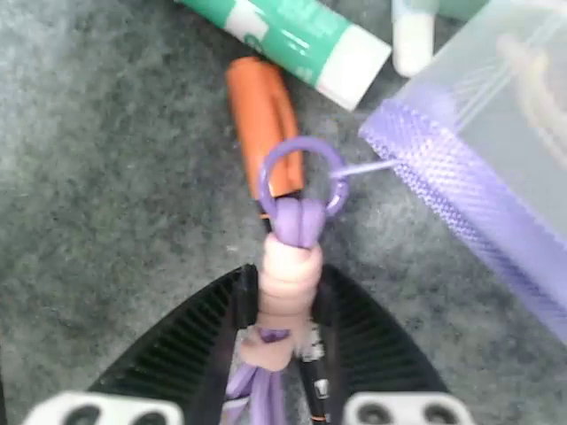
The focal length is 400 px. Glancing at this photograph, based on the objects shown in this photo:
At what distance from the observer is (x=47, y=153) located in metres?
0.134

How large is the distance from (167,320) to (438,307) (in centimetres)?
8.2

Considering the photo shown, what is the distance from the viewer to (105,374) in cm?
8.1

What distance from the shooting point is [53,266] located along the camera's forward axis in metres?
0.136

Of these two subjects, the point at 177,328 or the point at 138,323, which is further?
the point at 138,323

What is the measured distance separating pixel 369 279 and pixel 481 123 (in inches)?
2.31

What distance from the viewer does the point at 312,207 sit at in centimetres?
10.7

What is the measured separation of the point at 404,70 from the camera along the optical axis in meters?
0.119

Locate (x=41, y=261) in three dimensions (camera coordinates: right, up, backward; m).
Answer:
(-0.085, -0.017, -0.136)

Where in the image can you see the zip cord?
(297, 221)

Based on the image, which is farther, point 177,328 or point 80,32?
point 80,32

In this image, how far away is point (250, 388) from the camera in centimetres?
12.2

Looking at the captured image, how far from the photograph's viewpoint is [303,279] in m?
0.111

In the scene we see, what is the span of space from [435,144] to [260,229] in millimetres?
64

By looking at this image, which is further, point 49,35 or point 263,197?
point 49,35

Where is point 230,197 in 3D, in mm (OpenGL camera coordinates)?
(-20, 5, -130)

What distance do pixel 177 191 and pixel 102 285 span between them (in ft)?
0.135

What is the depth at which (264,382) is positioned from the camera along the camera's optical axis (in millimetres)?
119
